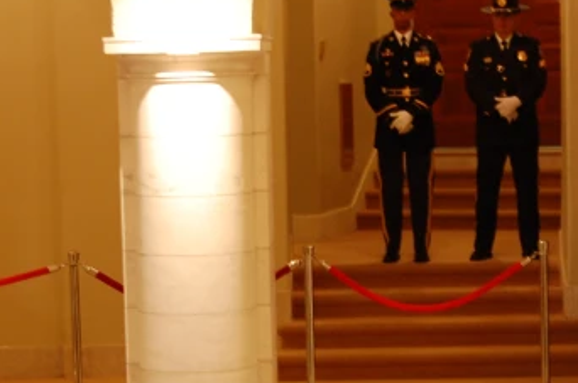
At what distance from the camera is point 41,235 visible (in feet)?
40.0

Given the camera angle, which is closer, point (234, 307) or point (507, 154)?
point (234, 307)

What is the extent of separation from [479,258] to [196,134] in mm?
3797

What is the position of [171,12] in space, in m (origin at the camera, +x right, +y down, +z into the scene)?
(-0.64, -0.98, 9.53)

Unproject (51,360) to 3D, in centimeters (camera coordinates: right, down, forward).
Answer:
(-168, 120, 1222)

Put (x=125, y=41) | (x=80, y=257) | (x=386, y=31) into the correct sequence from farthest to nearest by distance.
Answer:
(x=386, y=31), (x=80, y=257), (x=125, y=41)

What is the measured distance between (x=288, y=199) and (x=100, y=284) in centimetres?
233

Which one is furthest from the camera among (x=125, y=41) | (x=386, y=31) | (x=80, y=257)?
(x=386, y=31)

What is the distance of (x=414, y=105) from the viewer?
1287 centimetres

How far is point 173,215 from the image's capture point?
9.57 m

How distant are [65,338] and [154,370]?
264 cm

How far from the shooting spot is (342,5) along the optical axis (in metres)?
15.0

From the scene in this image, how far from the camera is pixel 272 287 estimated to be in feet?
33.1

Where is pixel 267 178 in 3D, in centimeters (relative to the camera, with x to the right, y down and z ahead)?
(-12, -8, 990)

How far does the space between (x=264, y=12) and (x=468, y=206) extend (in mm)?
5386

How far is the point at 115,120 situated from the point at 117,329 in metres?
1.48

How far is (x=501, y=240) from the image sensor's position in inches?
557

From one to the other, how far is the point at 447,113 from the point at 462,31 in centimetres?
81

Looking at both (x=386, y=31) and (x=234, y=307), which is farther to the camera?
(x=386, y=31)

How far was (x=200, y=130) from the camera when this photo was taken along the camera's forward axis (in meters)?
9.53

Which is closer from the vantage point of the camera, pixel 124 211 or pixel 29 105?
pixel 124 211

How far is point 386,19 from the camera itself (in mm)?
16320

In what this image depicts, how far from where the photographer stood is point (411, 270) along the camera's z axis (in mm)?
12604
